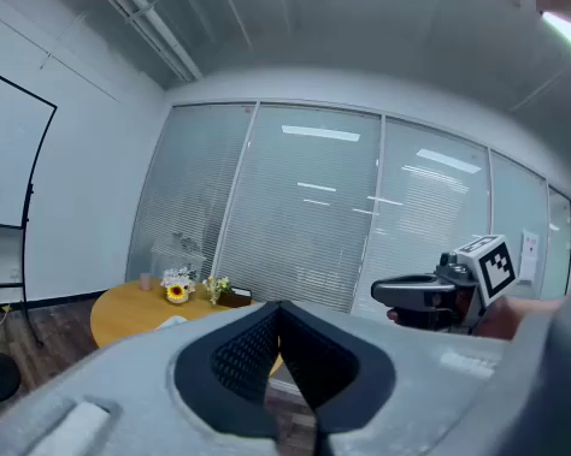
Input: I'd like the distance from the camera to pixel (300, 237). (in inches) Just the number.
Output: 55.2
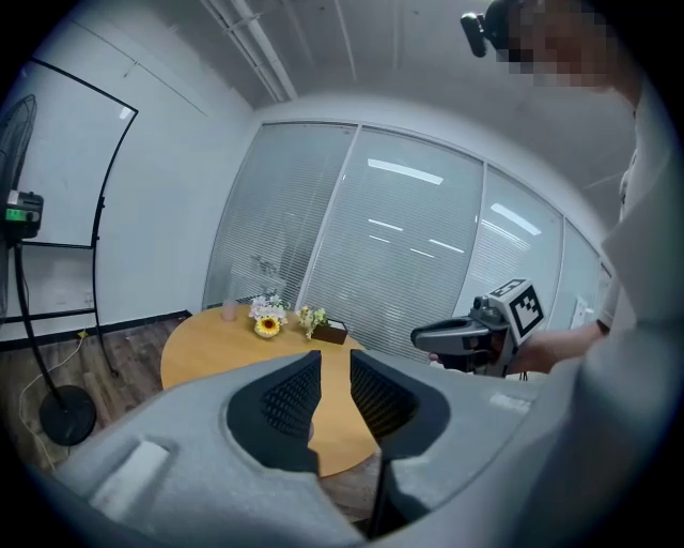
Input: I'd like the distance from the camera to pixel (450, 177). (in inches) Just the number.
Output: 41.6
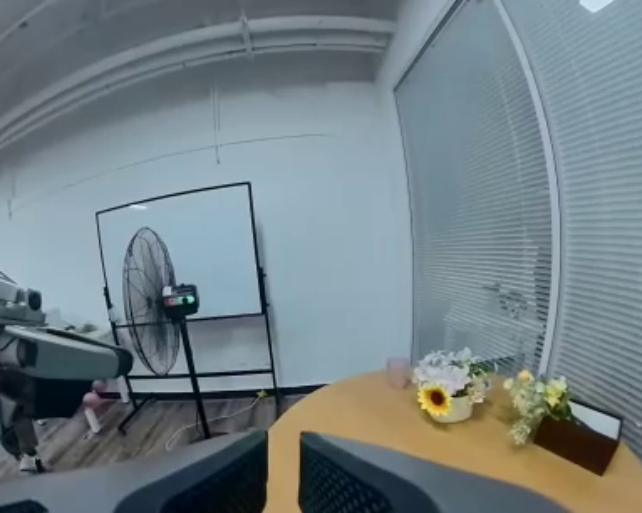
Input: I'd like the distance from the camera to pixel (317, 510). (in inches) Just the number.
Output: 2.7
